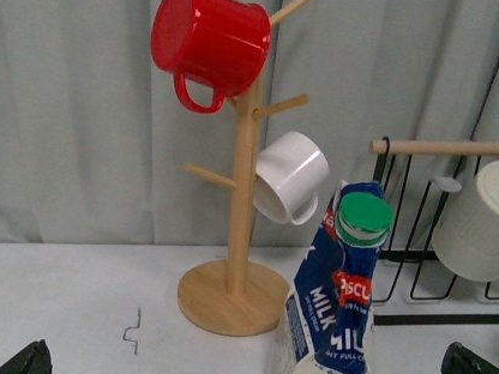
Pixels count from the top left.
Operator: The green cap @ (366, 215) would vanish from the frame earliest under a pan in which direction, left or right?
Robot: left
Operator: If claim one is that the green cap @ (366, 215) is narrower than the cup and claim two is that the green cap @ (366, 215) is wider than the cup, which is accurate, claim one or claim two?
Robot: claim one
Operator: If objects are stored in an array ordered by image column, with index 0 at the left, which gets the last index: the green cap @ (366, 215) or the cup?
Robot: the green cap
